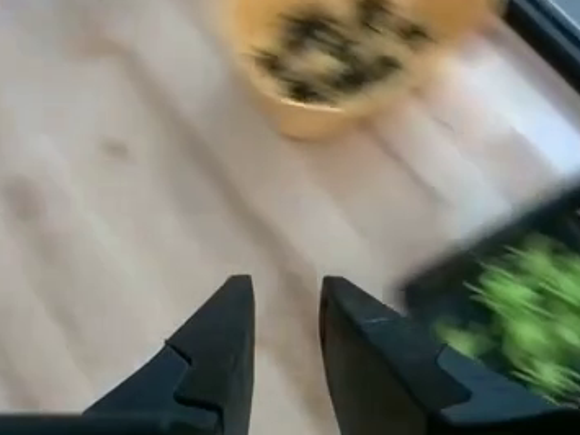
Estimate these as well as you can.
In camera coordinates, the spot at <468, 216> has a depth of 33.8 cm.
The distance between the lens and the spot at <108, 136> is 33.8 cm.
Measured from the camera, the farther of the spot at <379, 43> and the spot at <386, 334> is the spot at <379, 43>.
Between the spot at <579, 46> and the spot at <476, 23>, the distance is 9.0 cm.
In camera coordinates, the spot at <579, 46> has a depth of 36.3 cm.
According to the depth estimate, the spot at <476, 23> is 32.1 cm from the camera.
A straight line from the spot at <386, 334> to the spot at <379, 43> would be 31.8 cm long.
